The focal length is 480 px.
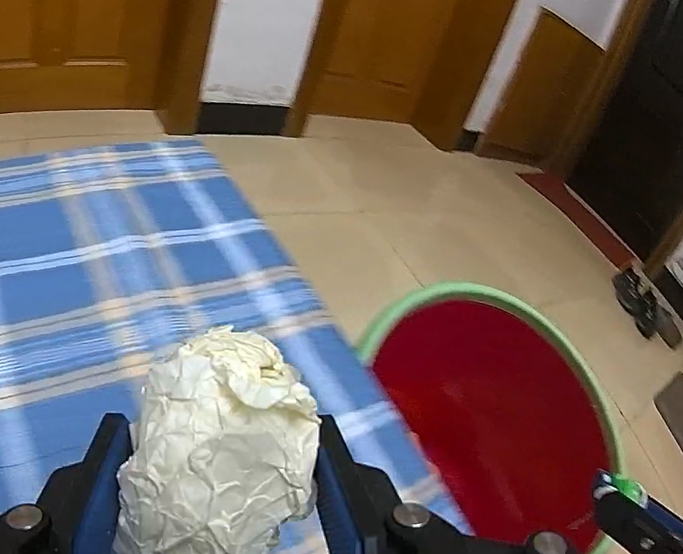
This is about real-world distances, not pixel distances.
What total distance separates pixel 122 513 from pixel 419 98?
2453 millimetres

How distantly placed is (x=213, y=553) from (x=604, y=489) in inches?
7.95

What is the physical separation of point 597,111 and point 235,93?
2.225 m

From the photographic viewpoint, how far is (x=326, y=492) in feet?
0.299

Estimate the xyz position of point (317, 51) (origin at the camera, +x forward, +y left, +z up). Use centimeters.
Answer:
(157.8, 5.0, 80.5)

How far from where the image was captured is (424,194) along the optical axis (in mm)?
1813

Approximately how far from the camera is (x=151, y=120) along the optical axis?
153.8cm

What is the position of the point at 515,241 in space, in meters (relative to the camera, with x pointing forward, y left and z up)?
(1.841, -0.710, 0.147)

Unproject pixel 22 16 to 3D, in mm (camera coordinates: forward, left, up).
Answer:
(1117, 959, 882)

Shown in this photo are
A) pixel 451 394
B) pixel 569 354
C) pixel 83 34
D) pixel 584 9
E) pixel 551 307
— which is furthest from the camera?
pixel 584 9

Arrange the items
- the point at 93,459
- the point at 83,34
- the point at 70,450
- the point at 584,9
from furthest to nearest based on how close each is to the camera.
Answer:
the point at 584,9, the point at 83,34, the point at 70,450, the point at 93,459

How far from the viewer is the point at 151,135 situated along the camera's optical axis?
1461mm

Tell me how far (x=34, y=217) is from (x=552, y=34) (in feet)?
8.323

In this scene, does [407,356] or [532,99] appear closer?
[407,356]

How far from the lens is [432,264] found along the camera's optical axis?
57.72 inches

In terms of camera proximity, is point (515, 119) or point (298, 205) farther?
point (515, 119)

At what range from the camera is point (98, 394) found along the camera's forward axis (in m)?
0.190

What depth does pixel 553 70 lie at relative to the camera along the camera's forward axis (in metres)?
2.249

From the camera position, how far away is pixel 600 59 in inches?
92.16

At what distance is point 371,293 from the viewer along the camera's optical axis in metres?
1.248

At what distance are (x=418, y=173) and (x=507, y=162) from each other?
0.940 m

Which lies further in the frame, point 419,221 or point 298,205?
point 419,221

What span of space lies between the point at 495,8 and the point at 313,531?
227.1 centimetres
